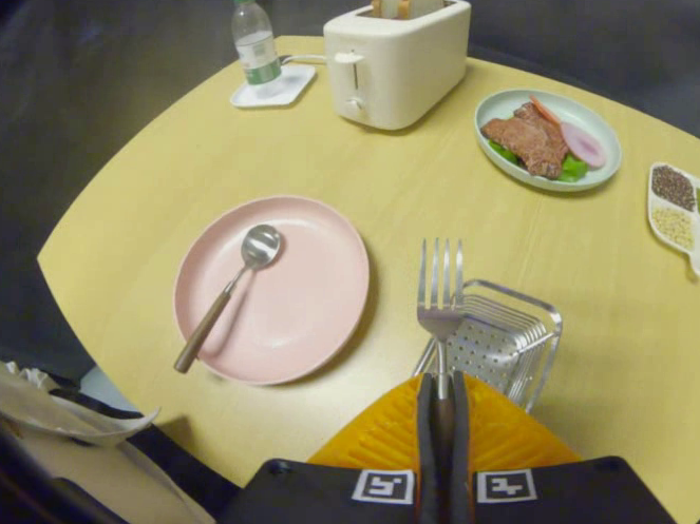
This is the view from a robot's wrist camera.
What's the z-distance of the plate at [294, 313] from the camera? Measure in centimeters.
33
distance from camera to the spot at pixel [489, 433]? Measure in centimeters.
9
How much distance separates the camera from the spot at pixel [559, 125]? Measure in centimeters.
35
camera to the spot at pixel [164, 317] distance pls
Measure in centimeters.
37
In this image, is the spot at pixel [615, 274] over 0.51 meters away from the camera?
no
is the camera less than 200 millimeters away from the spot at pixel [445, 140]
no
